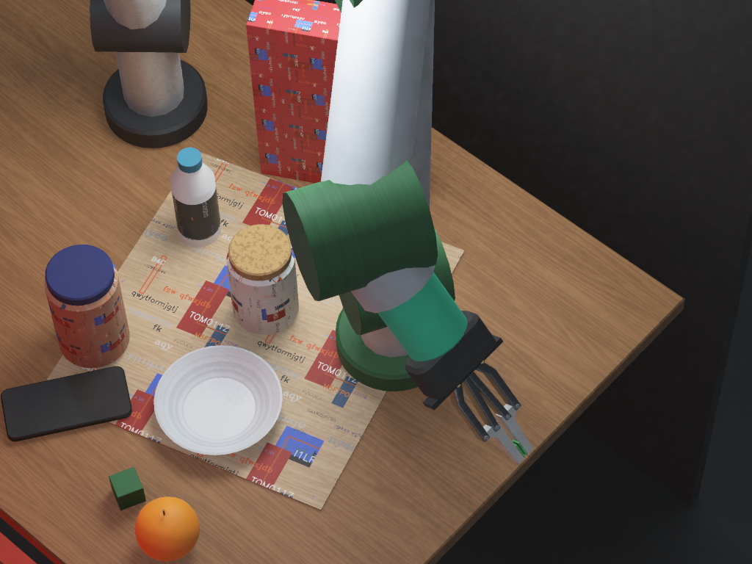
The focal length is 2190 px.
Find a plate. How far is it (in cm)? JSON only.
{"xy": [218, 400], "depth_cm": 264.5}
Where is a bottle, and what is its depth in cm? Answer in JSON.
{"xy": [195, 200], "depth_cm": 269.9}
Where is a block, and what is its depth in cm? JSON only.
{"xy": [127, 488], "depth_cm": 254.9}
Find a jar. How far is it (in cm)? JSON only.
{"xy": [262, 279], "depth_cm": 260.3}
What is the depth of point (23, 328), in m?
2.72
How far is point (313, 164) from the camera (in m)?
2.81
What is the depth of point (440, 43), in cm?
295.4
